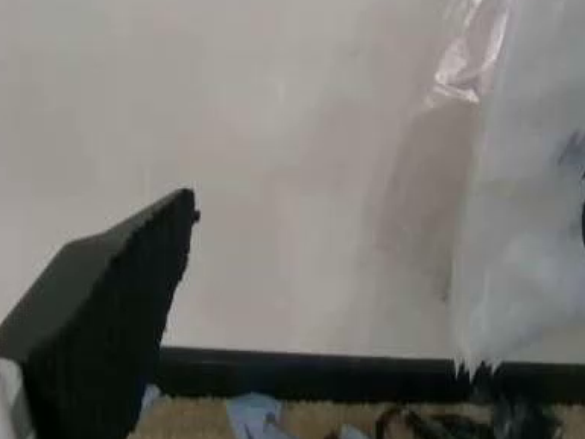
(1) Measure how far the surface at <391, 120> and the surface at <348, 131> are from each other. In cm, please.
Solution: I get 3.0cm.
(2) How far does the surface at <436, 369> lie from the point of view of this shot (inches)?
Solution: 19.1in.
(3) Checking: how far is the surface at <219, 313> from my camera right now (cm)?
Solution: Somewhere near 43.3cm.
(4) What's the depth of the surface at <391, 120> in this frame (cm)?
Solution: Around 33.2cm.
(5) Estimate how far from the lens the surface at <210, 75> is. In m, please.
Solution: The depth is 0.312m.
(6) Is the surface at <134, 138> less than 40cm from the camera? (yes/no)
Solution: yes
